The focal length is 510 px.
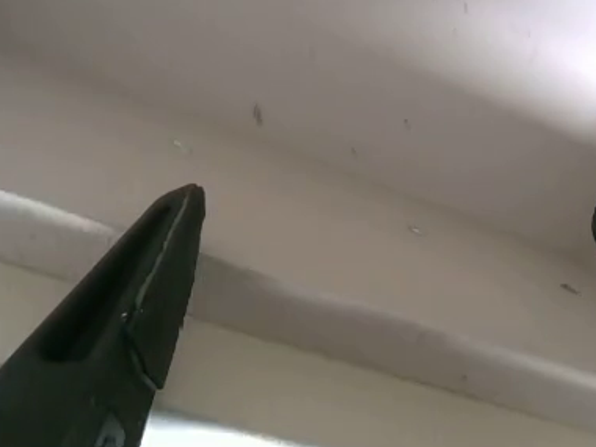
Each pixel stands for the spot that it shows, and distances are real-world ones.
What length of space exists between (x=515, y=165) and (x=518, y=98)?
35 millimetres

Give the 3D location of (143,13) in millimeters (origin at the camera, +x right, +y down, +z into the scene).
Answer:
(-69, -95, 242)

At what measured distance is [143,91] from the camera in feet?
0.834

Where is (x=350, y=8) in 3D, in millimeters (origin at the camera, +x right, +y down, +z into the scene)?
(25, -100, 237)

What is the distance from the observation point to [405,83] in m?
0.247

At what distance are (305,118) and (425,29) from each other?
7.2cm

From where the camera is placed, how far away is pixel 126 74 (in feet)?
0.827

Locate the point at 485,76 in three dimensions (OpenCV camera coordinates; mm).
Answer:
(92, -73, 243)

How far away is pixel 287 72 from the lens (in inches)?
9.77

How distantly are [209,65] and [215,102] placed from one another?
17 millimetres

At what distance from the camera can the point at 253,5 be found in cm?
23.8

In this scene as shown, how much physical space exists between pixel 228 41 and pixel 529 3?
143 mm

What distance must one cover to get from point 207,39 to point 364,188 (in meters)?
0.100

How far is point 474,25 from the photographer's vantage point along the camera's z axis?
236 millimetres

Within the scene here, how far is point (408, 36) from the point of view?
24.0 centimetres

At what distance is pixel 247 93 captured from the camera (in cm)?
25.2

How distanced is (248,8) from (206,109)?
51 mm

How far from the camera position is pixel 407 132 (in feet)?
0.835
